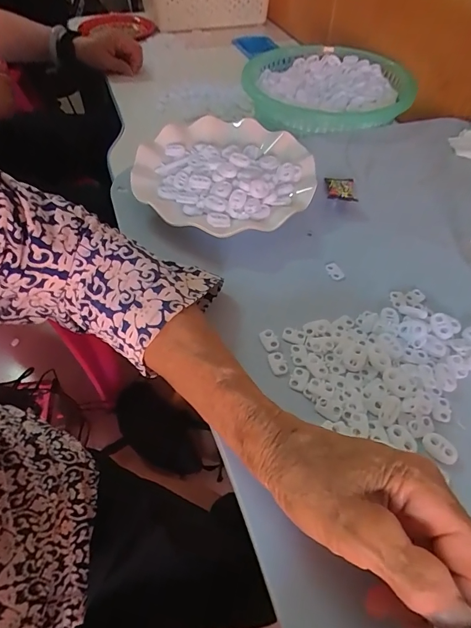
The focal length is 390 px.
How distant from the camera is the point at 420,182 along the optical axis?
0.413m

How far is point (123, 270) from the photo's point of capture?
28.2 centimetres

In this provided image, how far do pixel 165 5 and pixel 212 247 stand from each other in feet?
3.171

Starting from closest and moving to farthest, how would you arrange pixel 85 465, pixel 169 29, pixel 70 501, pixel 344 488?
pixel 344 488 < pixel 70 501 < pixel 85 465 < pixel 169 29

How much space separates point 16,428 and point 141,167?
28.2cm

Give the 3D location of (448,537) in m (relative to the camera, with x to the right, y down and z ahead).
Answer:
(0.094, 0.099, 0.173)

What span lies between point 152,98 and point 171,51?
27.9cm

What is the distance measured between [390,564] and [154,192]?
0.349 meters

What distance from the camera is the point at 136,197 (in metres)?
0.374

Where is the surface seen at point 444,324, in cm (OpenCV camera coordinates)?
(17.0, 0.9, 31.7)

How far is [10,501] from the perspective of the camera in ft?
1.032

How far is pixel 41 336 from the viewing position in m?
1.227

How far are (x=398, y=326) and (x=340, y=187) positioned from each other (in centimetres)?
17.4

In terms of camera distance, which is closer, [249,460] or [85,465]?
[249,460]

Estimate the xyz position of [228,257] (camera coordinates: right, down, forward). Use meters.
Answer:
(-0.006, -0.052, 0.355)

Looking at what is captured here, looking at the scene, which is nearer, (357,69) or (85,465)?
(85,465)

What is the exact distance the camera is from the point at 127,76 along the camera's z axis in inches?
30.68

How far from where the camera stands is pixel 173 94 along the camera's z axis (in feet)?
2.393

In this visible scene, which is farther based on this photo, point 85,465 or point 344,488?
point 85,465

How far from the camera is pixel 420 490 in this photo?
177 millimetres

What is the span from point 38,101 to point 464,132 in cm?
88.5

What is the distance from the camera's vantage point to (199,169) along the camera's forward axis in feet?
1.342

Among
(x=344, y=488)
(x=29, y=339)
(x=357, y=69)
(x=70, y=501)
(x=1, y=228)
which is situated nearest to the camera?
(x=344, y=488)
